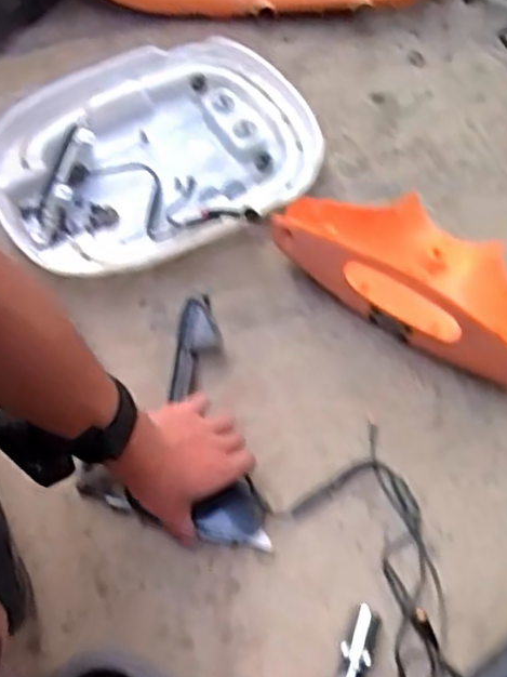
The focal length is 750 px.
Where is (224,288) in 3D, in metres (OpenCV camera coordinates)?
(-0.031, -0.053, 0.784)

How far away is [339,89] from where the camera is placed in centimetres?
89.2

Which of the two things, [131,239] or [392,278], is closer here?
[392,278]

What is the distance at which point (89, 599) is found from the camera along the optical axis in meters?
0.66

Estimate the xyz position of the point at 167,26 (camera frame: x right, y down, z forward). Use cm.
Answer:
(-10.4, -37.6, 89.2)

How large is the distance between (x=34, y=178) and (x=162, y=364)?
25.1cm

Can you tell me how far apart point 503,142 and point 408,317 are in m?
0.29

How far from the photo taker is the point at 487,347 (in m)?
0.68

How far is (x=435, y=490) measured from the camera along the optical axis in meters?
0.71

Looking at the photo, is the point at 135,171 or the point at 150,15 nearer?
the point at 135,171

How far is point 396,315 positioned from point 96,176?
0.35m

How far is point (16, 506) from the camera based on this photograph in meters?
0.67

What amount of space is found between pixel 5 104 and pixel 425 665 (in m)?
0.73

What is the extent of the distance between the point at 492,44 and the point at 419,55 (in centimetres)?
9.8

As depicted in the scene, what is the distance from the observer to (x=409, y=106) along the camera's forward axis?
89.2cm

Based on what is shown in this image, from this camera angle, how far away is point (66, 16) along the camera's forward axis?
0.93 metres

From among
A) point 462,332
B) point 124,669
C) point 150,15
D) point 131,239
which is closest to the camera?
point 124,669

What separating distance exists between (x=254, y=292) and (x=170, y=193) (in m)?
0.15

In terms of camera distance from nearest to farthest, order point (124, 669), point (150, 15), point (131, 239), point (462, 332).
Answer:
1. point (124, 669)
2. point (462, 332)
3. point (131, 239)
4. point (150, 15)

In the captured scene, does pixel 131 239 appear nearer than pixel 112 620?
No

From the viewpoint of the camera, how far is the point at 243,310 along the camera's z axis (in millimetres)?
776

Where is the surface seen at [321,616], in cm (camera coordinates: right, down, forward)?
(5.8, 23.9, 65.0)

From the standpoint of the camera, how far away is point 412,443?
0.71m
